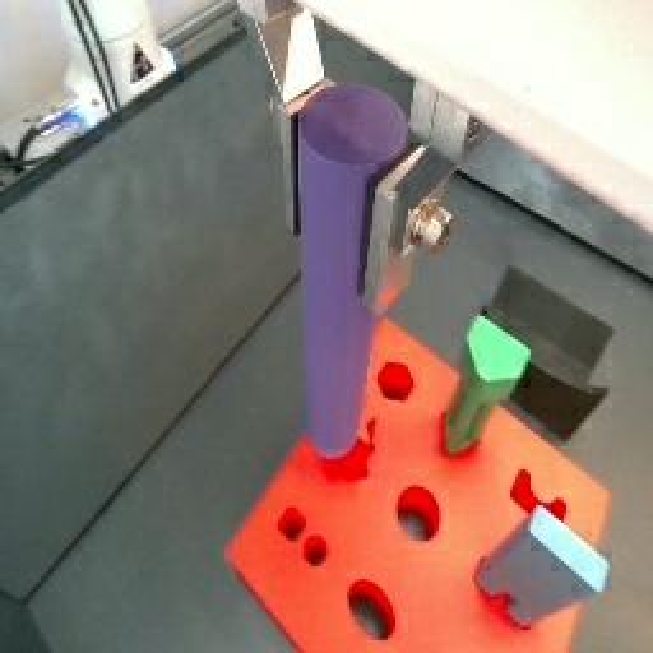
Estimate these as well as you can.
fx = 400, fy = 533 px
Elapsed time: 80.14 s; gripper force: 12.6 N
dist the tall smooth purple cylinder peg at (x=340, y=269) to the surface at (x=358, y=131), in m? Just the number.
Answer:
0.038
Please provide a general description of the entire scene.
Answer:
A metal gripper holds an upright purple cylinder above a red board with holes of various shapes. A green piece and a light blue piece stand in the board, and a black object lies on the dark grey surface behind it. Part of a white machine with cables is visible in the upper left corner.
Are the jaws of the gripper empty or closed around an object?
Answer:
Closed around an object
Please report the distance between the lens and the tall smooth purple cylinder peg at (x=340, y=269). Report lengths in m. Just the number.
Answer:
0.149
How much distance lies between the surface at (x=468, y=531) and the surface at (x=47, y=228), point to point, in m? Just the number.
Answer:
0.410
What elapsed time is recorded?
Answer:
80.14 s
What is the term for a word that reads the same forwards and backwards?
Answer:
A palindrome
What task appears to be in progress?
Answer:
The robot appears to be inserting a peg into a matching hole in a board.
